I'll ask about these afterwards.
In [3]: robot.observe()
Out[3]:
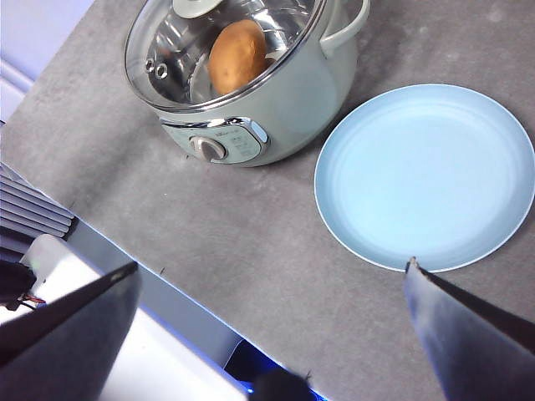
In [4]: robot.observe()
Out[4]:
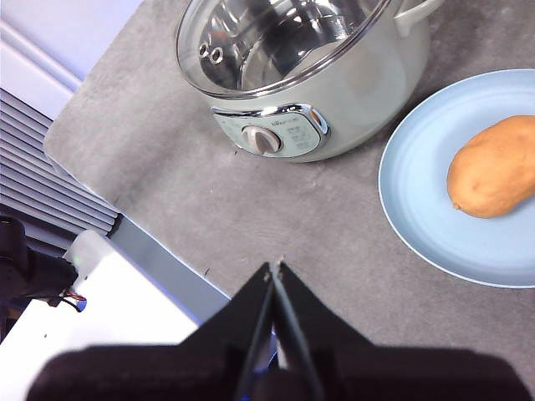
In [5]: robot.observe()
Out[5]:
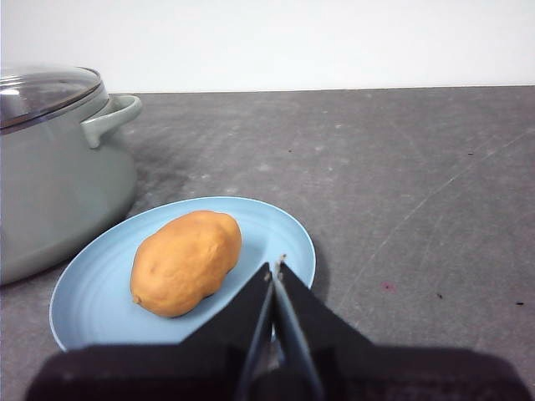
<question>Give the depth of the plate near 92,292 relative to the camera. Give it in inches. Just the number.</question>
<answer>12</answer>
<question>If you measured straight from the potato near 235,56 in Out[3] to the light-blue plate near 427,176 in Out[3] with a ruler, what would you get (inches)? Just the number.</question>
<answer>9</answer>
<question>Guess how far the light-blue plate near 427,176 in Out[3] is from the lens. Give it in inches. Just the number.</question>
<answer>15</answer>
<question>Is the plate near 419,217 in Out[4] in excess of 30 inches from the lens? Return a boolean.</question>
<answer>False</answer>
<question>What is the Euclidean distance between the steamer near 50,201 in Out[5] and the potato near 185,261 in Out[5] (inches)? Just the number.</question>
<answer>5</answer>
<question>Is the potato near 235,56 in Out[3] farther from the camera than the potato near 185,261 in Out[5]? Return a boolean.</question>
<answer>True</answer>
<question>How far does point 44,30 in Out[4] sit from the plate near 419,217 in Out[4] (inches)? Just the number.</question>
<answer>51</answer>
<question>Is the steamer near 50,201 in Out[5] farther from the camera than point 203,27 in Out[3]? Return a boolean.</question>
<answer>False</answer>
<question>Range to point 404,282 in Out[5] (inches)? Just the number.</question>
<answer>12</answer>
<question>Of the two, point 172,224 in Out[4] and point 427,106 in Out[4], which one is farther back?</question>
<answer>point 172,224 in Out[4]</answer>
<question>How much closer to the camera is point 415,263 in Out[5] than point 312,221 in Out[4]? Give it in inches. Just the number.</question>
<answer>4</answer>
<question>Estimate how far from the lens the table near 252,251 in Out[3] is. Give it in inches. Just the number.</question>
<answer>17</answer>
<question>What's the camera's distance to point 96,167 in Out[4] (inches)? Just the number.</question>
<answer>24</answer>
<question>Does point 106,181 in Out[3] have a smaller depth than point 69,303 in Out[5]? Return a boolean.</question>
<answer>False</answer>
